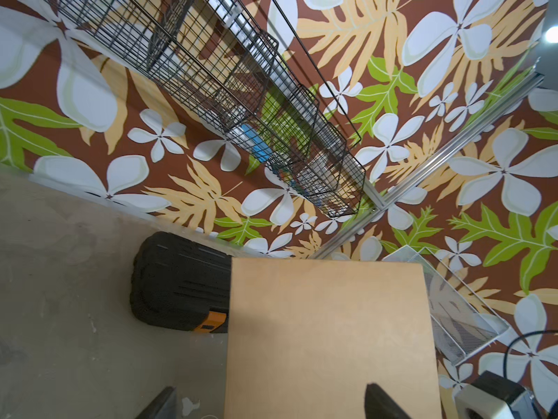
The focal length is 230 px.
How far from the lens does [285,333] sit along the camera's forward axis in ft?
0.554

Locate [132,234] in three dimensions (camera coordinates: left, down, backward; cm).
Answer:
(27.4, 4.4, -43.7)

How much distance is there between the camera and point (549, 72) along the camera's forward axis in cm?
67.8

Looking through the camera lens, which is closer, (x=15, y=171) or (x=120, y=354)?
(x=120, y=354)

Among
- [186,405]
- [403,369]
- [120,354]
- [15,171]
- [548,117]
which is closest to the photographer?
[403,369]

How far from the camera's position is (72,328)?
288mm

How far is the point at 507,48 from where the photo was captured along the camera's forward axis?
1.929 feet

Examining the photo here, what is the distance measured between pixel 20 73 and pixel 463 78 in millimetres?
880

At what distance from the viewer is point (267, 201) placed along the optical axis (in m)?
0.644

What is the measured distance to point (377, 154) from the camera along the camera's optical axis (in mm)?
673

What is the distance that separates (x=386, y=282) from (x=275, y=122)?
0.382 meters

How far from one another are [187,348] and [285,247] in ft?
1.593

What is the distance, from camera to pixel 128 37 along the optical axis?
305 mm

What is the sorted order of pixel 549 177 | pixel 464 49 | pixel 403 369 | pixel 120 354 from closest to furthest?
pixel 403 369 → pixel 120 354 → pixel 464 49 → pixel 549 177

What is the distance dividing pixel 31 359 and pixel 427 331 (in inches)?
15.32

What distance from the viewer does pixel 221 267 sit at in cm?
46.3

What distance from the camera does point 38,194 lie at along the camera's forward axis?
35.6 cm

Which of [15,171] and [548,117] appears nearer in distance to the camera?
[15,171]

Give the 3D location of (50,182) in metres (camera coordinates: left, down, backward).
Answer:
(0.386, -0.043, -0.393)

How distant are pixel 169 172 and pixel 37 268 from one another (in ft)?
0.815

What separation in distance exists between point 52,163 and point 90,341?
0.290 m

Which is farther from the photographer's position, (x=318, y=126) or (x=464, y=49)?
(x=464, y=49)

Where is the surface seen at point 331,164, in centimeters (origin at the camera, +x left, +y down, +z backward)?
(-13.2, -10.7, -59.4)
